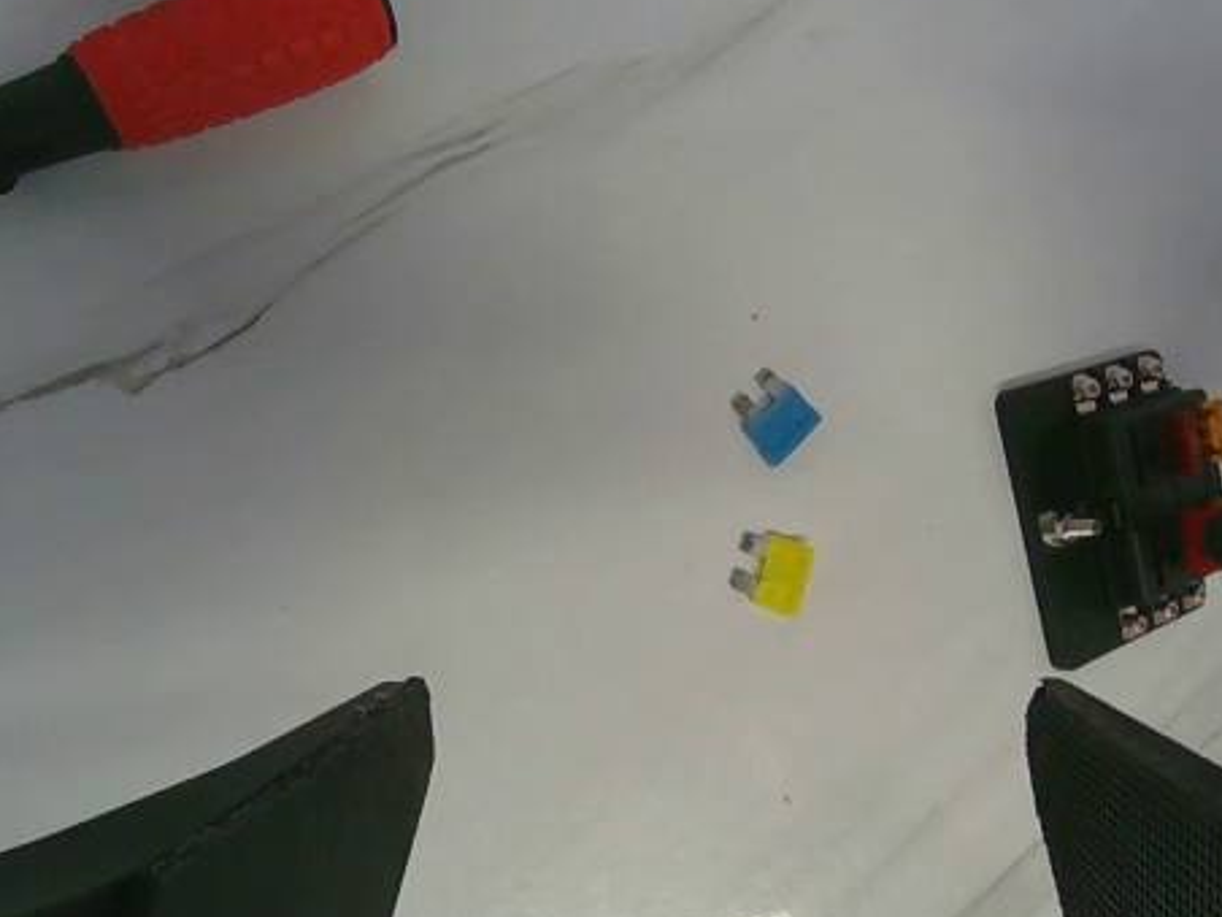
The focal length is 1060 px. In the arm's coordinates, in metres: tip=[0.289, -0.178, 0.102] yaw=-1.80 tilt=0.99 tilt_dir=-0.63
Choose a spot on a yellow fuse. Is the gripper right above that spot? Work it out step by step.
Yellow fuse: pixel (777, 582)
Where the gripper would land: (478, 652)
Error right in the image ≈ 0.076 m
Error up in the image ≈ 0.015 m
Image right, in the arm's axes = (cos(yaw), sin(yaw)) = (cos(-1.80), sin(-1.80)) = (-0.227, -0.974)
Image up, in the arm's axes = (-sin(yaw), cos(yaw)) = (0.974, -0.227)
Move = error right × image right + error up × image up = 0.076 × (-0.227, -0.974) + 0.015 × (0.974, -0.227) = (-0.003, -0.077) m
Target = tip + move = (0.289, -0.178) + (-0.003, -0.077) = (0.286, -0.255) m
Distance to move = √((-0.003)² + (-0.077)²) = 0.077 m
Lined up (within 0.02 m)? 0.077 ≥ 0.02, so no
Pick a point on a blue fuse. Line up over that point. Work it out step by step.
Blue fuse: pixel (777, 420)
Where the gripper would land: (478, 652)
Error right in the image ≈ 0.076 m
Error up in the image ≈ 0.055 m
Image right, in the arm's axes = (cos(yaw), sin(yaw)) = (cos(-1.80), sin(-1.80)) = (-0.227, -0.974)
Image up, in the arm's axes = (-sin(yaw), cos(yaw)) = (0.974, -0.227)
Move = error right × image right + error up × image up = 0.076 × (-0.227, -0.974) + 0.055 × (0.974, -0.227) = (0.036, -0.087) m
Target = tip + move = (0.289, -0.178) + (0.036, -0.087) = (0.325, -0.265) m
Distance to move = √(0.036² + (-0.087)²) = 0.094 m
Lined up before moving (within 0.02 m)? 0.094 ≥ 0.02, so no
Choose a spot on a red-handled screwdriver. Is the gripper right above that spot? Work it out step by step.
Red-handled screwdriver: pixel (250, 41)
Where the gripper would land: (478, 652)
Error right in the image ≈ -0.049 m
Error up in the image ≈ 0.113 m
Image right, in the arm's axes = (cos(yaw), sin(yaw)) = (cos(-1.80), sin(-1.80)) = (-0.227, -0.974)
Image up, in the arm's axes = (-sin(yaw), cos(yaw)) = (0.974, -0.227)
Move = error right × image right + error up × image up = -0.049 × (-0.227, -0.974) + 0.113 × (0.974, -0.227) = (0.121, 0.022) m
Target = tip + move = (0.289, -0.178) + (0.121, 0.022) = (0.410, -0.156) m
Distance to move = √(0.121² + 0.022²) = 0.123 m
Lined up (within 0.02 m)? 0.123 ≥ 0.02, so no
